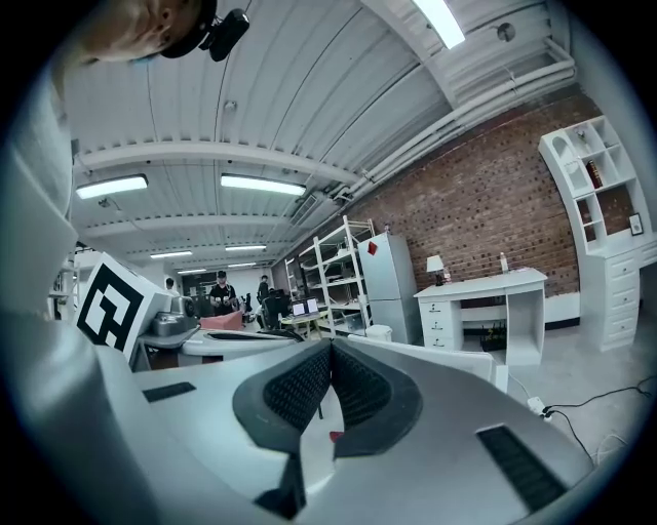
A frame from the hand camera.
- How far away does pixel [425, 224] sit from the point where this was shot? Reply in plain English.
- 199 centimeters from the camera.
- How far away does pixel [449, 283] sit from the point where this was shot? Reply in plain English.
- 156 centimeters from the camera.
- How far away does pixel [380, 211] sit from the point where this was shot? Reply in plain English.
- 263 centimeters from the camera.
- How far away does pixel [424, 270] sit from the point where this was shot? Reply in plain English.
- 208 centimeters from the camera.
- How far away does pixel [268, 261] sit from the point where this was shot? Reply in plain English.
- 562 centimeters from the camera.
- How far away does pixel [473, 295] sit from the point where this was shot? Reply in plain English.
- 105 centimeters from the camera.
